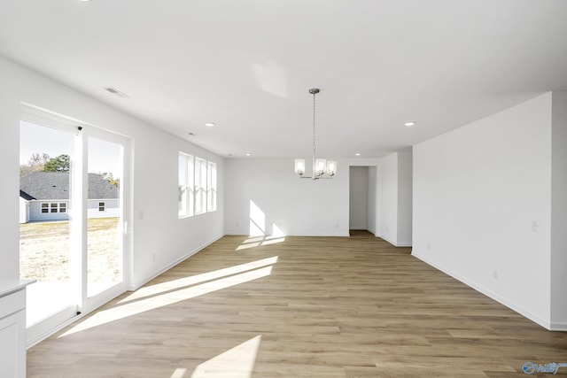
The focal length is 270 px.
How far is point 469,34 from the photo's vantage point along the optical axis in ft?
5.87

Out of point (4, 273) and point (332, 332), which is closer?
point (4, 273)

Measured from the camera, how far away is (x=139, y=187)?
4039mm

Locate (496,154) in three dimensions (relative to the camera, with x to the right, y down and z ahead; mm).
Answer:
(2878, -467, 3623)

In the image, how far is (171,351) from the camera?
2.44m

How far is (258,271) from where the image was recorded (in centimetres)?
493

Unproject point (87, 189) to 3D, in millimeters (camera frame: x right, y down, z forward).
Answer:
(-2326, 0, 3180)

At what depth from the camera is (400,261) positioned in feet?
18.4

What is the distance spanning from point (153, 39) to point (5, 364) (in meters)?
2.14

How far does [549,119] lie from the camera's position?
287 cm

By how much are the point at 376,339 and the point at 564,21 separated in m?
2.83

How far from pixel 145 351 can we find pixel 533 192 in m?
4.39

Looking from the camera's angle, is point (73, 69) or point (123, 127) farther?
point (123, 127)

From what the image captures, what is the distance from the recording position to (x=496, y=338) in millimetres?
2674

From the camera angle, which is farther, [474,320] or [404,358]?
[474,320]

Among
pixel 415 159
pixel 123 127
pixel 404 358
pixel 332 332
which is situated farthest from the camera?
pixel 415 159

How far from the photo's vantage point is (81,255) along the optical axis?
3080 mm

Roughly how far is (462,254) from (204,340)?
4.10 metres

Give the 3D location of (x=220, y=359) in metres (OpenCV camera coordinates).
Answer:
(-0.55, 1.49, 2.33)

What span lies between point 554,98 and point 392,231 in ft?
16.9

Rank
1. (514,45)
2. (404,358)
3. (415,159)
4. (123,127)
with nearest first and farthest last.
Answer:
(514,45), (404,358), (123,127), (415,159)

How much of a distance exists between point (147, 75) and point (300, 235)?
6.97 metres

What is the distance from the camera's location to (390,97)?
10.0ft
